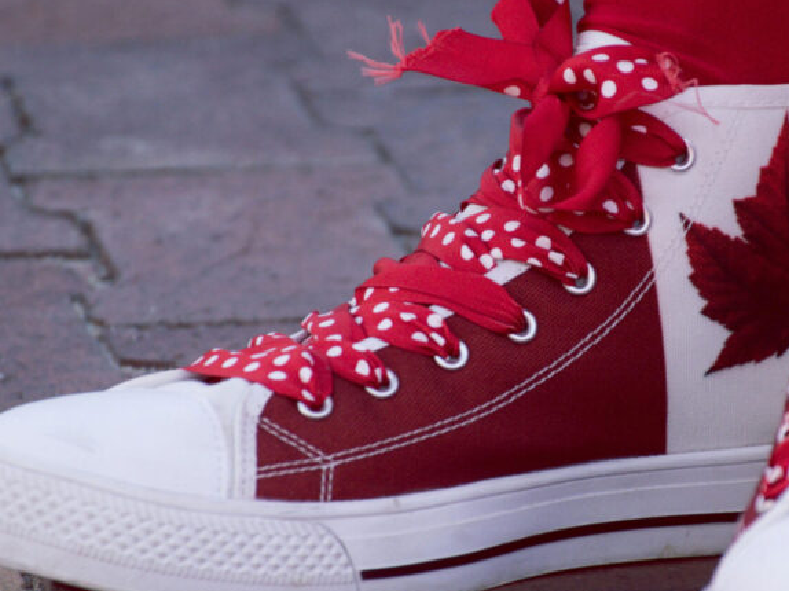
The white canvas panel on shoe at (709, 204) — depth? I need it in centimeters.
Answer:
Estimated at 77.0 cm.
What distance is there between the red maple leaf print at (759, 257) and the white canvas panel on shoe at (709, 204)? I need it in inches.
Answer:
About 0.9 in apart.
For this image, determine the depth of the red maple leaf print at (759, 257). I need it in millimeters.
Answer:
I'd say 778 mm.
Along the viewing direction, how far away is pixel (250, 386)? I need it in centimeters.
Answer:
About 75.7 cm.
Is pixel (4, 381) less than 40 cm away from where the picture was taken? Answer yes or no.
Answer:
No
